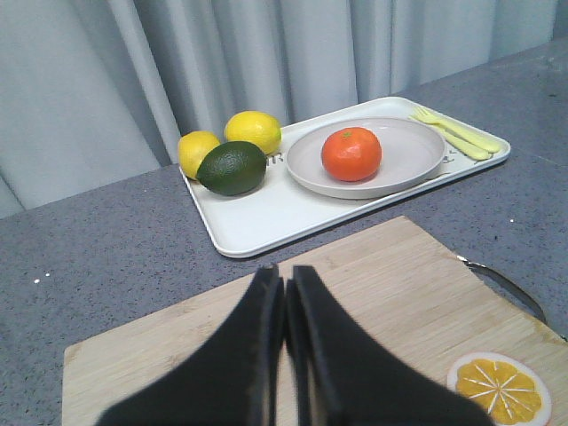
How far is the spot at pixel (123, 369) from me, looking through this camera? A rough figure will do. approximately 33 cm
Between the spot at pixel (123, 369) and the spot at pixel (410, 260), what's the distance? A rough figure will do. approximately 25 cm
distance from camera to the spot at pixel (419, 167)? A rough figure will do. approximately 54 cm
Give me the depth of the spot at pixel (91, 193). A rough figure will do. approximately 62 cm
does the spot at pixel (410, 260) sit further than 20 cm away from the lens yes
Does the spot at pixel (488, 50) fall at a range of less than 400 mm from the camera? no
